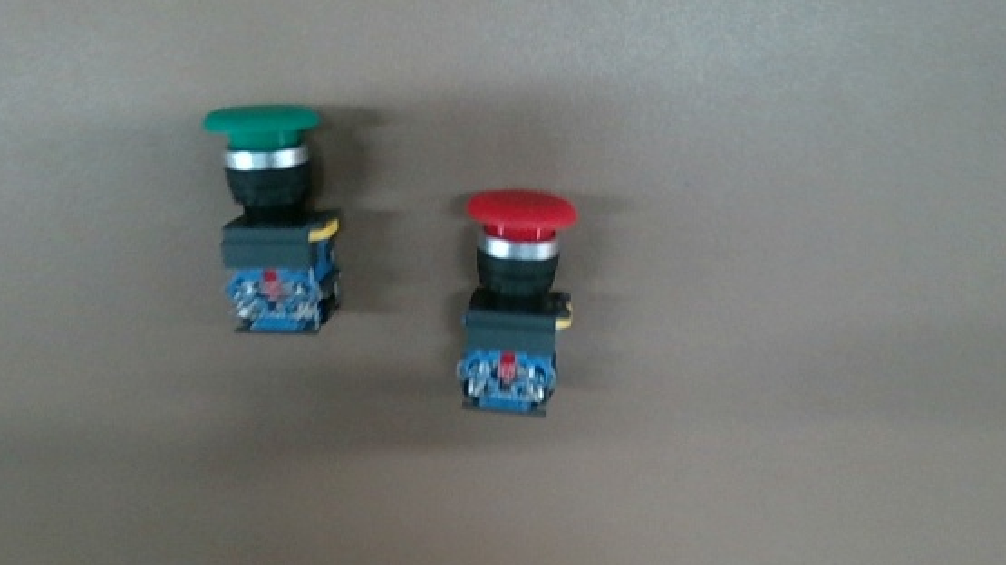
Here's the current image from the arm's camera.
max dimension of the red button (cm):
4
